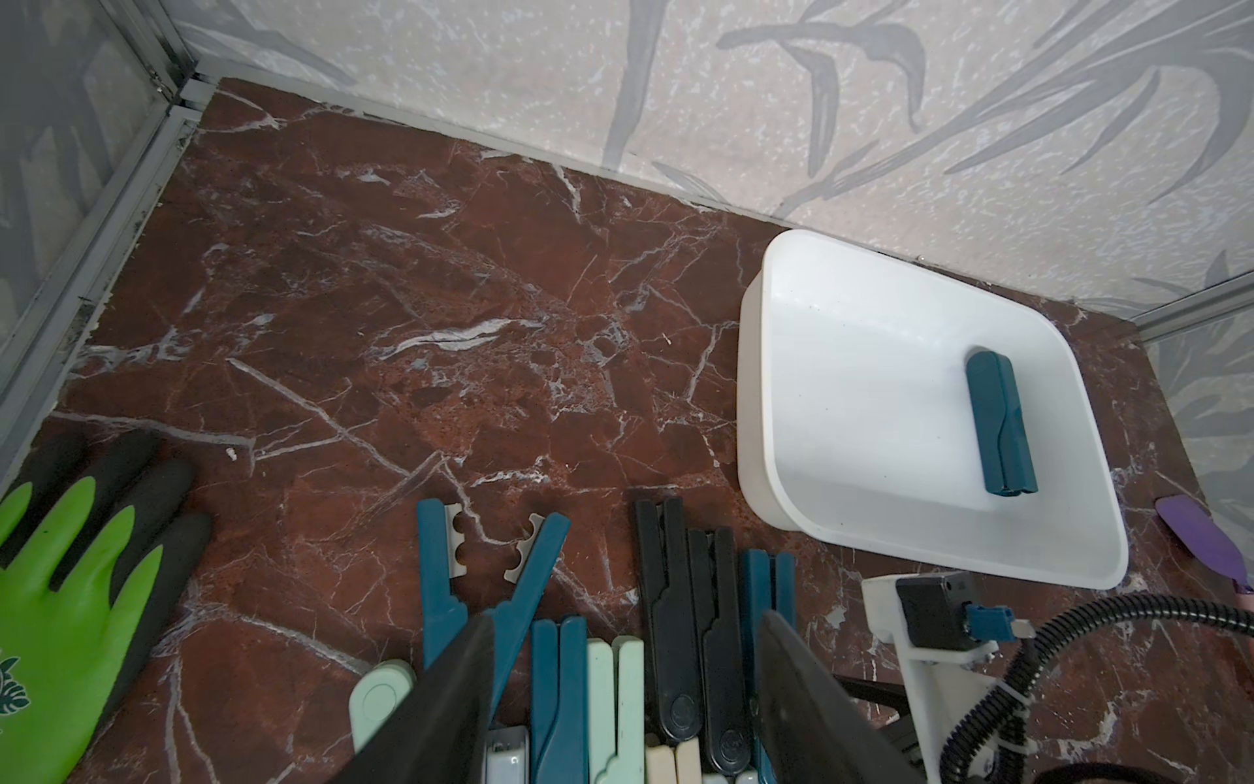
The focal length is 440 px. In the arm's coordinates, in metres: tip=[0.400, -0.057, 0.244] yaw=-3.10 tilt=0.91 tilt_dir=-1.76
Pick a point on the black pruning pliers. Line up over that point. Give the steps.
Black pruning pliers: pixel (668, 645)
Spot straight below the gripper: (530, 608)
Gap right in the picture ~ 0.092 m
Gap up in the picture ~ -0.022 m
Picture right, in the arm's axes = (cos(yaw), sin(yaw)) = (cos(-3.10), sin(-3.10)) = (-0.999, -0.042)
Picture up, in the arm's axes = (-sin(yaw), cos(yaw)) = (0.042, -0.999)
Move = gap right * picture right + gap up * picture up = 0.092 * (-0.999, -0.042) + (-0.022) * (0.042, -0.999) = (-0.093, 0.018) m
Goal = tip + move = (0.400, -0.057) + (-0.093, 0.018) = (0.307, -0.039) m
Length of the move = sqrt((-0.093)**2 + 0.018**2) = 0.095 m
Lined up to begin with (within 0.02 m)? 0.095 >= 0.02, so no
